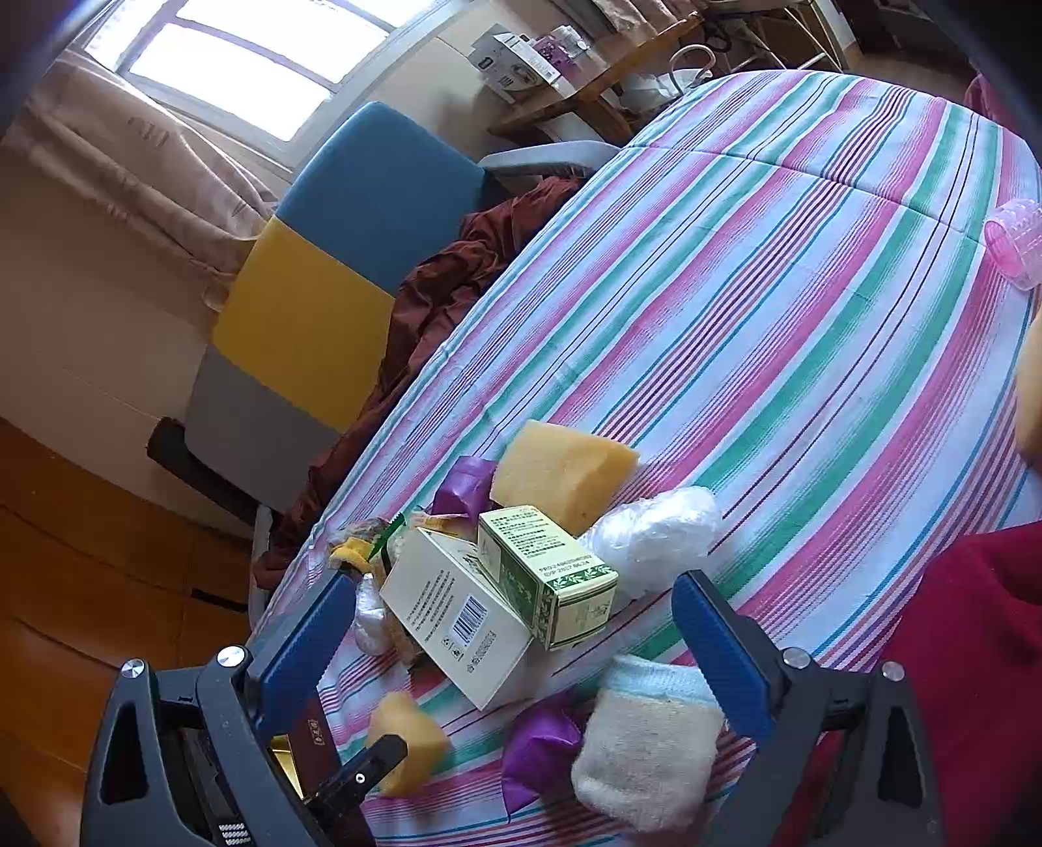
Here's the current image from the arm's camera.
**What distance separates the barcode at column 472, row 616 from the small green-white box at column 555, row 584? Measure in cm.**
Somewhere around 5 cm.

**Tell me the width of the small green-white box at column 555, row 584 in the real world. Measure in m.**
Around 0.04 m, I'd say.

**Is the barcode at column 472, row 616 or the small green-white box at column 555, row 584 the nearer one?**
It's the small green-white box.

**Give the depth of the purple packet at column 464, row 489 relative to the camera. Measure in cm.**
Close to 26 cm.

